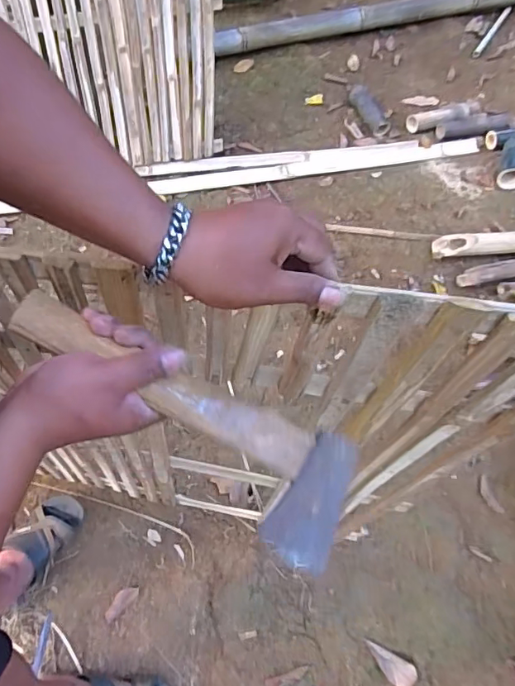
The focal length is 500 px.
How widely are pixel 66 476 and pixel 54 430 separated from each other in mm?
920

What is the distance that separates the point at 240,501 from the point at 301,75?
1.713m

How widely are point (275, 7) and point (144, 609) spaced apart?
2386 millimetres

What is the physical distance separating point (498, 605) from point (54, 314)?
1184 millimetres

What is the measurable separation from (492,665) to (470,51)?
2.164 m

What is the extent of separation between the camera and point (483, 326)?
41.4 cm

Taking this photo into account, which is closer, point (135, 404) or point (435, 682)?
point (135, 404)

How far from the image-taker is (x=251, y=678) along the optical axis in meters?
1.026

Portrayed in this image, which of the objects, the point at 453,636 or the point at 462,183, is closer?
the point at 453,636

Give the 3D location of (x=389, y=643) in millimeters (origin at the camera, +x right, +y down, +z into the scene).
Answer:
(236, 599, 1106)

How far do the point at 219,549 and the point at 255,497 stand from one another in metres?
0.141

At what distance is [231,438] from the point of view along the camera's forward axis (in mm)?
355

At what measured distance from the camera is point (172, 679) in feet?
3.277

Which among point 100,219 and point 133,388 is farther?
point 133,388

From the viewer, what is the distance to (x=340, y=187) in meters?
1.746

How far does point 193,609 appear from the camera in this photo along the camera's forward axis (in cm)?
106.3

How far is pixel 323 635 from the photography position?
3.568 feet

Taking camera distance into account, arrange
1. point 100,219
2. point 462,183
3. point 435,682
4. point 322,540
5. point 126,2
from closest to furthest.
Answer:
point 100,219 → point 322,540 → point 435,682 → point 126,2 → point 462,183

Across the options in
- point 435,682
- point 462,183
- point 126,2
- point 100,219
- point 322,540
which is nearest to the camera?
point 100,219

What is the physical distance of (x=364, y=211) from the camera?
1701 millimetres

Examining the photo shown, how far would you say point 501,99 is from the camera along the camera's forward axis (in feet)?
6.769

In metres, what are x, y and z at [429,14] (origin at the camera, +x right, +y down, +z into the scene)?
(0.669, -1.393, 2.224)

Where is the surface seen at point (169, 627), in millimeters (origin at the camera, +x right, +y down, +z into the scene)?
(-203, 586, 1046)
